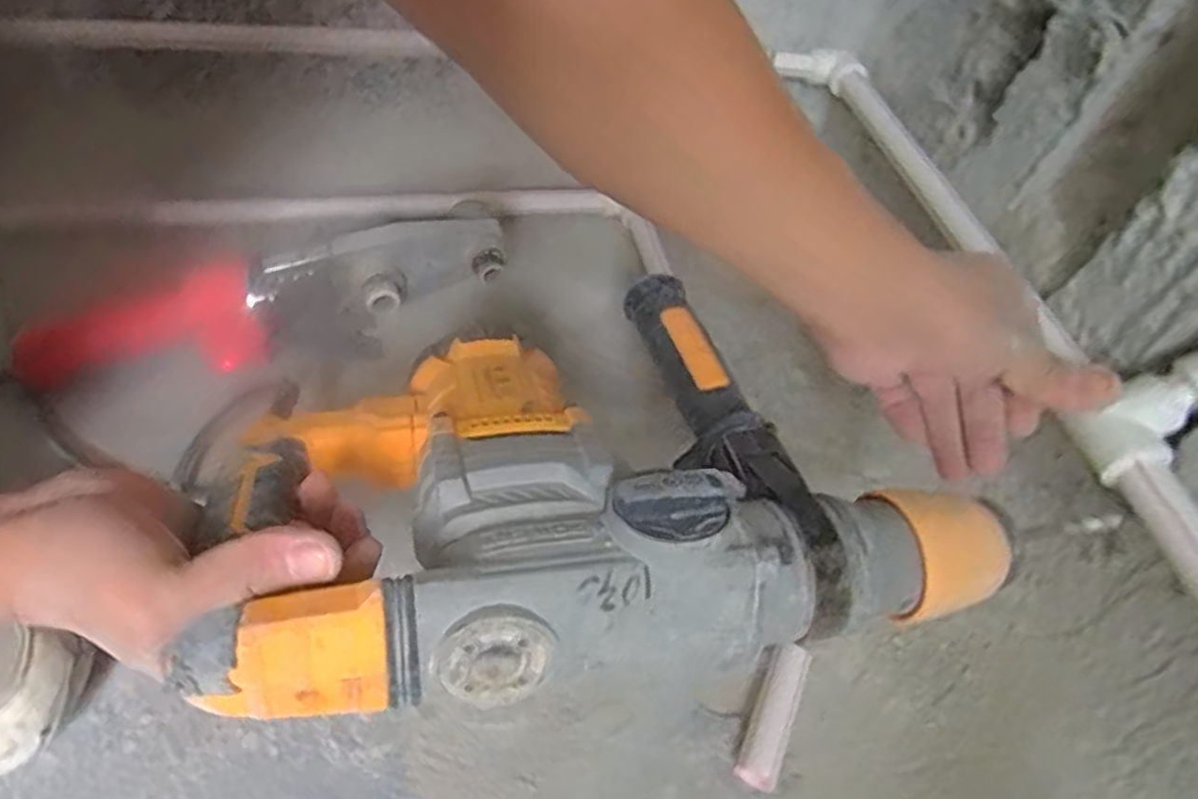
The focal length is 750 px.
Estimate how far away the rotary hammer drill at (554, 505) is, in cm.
35.5
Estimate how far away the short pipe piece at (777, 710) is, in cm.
40.7
